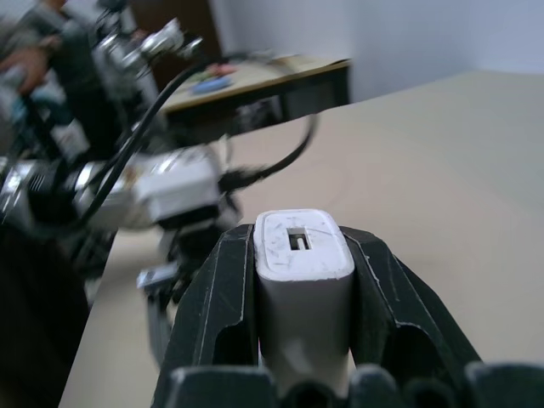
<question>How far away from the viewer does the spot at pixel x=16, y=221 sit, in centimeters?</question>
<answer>Approximately 28.0 centimeters</answer>
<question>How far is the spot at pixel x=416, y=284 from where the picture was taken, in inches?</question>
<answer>Approximately 2.6 inches</answer>
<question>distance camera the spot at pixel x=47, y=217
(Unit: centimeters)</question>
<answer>Approximately 27.9 centimeters</answer>
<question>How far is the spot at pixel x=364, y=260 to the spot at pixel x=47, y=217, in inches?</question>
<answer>Approximately 11.5 inches</answer>
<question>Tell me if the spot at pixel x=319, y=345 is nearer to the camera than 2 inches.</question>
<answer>Nope</answer>
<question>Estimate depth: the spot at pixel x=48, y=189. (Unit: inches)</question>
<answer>Approximately 10.6 inches</answer>
